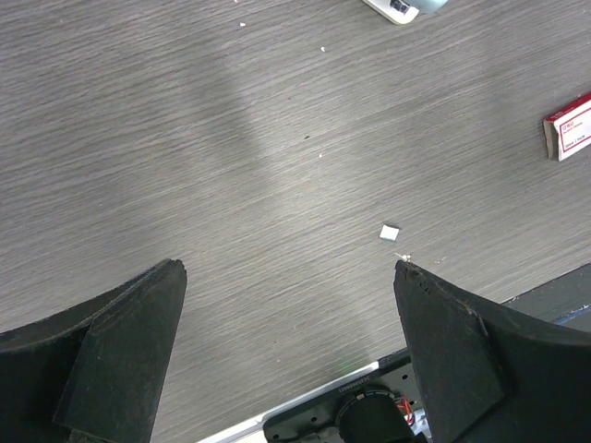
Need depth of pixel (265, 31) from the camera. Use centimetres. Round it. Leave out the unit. 24
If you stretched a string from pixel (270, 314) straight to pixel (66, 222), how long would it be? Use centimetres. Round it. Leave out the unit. 17
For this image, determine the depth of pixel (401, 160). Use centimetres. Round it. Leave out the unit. 29
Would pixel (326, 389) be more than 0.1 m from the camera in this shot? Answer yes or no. Yes
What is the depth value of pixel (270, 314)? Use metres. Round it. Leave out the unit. 0.31
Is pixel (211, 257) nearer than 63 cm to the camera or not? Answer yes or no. Yes
